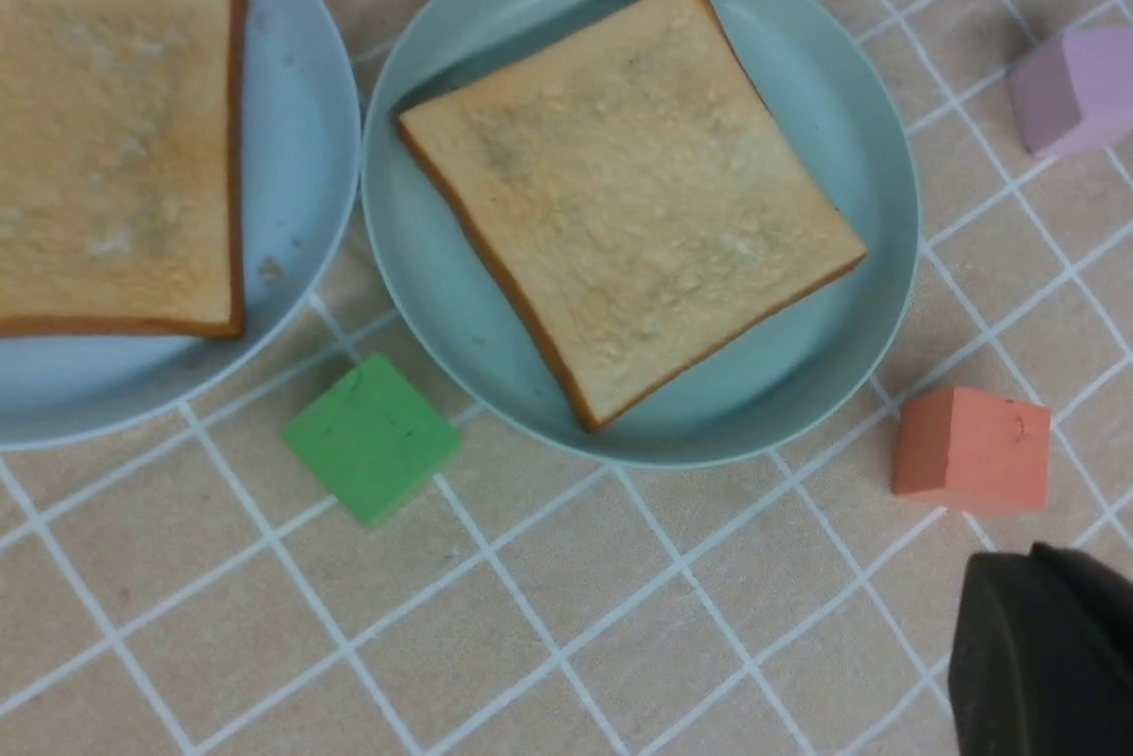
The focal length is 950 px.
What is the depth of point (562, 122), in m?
0.310
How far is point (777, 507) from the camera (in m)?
0.323
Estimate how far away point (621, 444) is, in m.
0.302
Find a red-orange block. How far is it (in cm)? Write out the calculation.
Location: (971, 462)
Edge pixels: (897, 440), (1047, 462)
Size in pixels = √((1047 - 897)² + (462 - 440)²) = 152 px
True size ≈ 4.8 cm
Distance from the camera = focal length · true size / size in pixels = 950 · 4.8 / 152 = 30.0 cm
